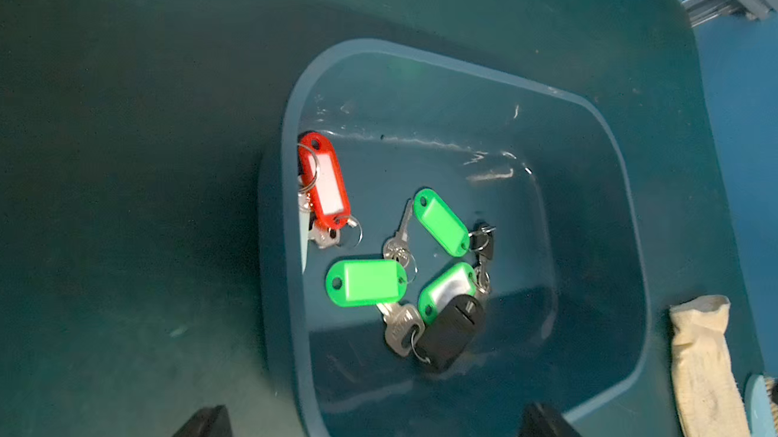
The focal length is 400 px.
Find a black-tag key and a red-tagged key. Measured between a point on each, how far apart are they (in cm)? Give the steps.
Black-tag key: at (447, 336), depth ≈ 21.9 cm
Red-tagged key: at (329, 193), depth ≈ 19.4 cm
Offset across the image ≈ 9.7 cm
Depth offset = 21.9 - 19.4 = 2.5 cm
Total distance = sqrt(offset across the image^2 + depth offset^2) = sqrt(9.7^2 + 2.5^2) = 10.0 cm
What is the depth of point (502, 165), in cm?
28.2
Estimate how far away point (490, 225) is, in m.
0.264
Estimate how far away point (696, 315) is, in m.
0.400
